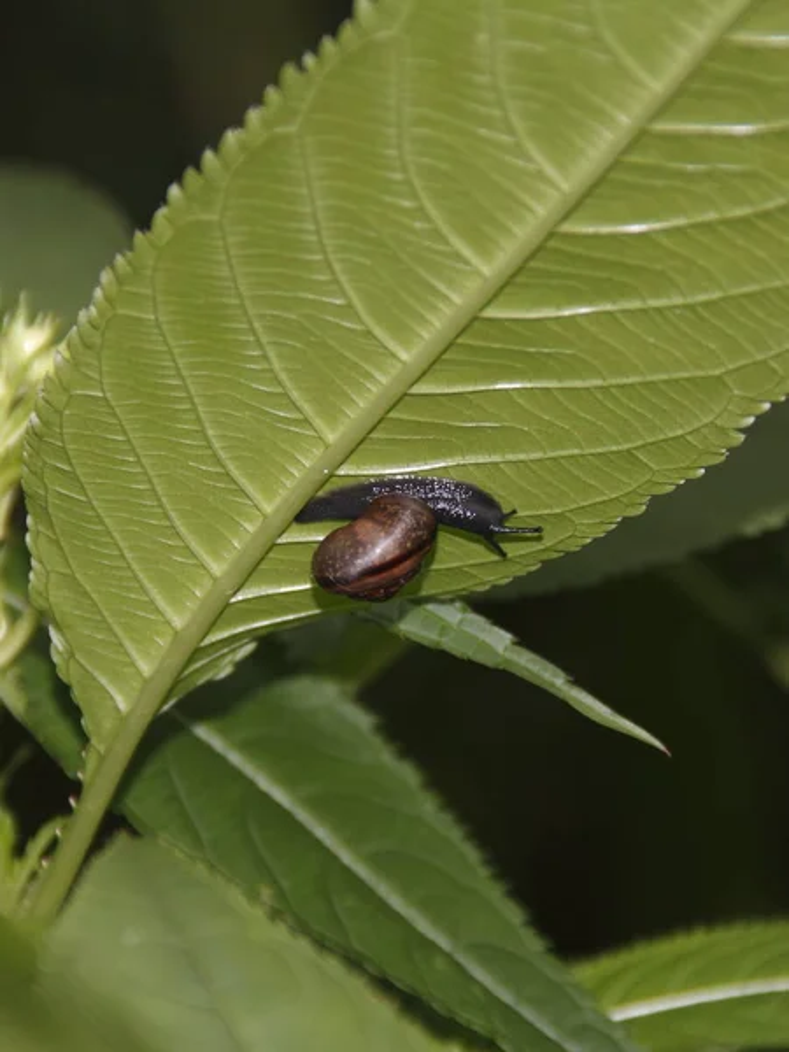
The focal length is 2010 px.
Input: The brown shell at (x=376, y=549) length, in cm? Leave out the unit.
Output: 1.8
Input: Say the depth of the snail. Use cm. Leave out the unit.
Output: 28.2
